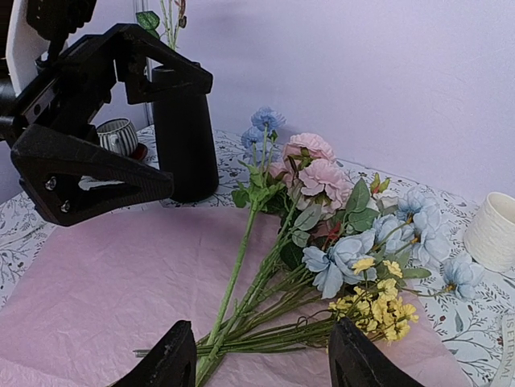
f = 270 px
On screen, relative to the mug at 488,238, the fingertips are lower.
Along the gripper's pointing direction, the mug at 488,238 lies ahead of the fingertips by 16.9cm.
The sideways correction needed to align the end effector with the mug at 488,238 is 32.3cm to the right.
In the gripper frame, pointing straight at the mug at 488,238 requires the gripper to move down.
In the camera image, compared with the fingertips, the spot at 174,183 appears higher.
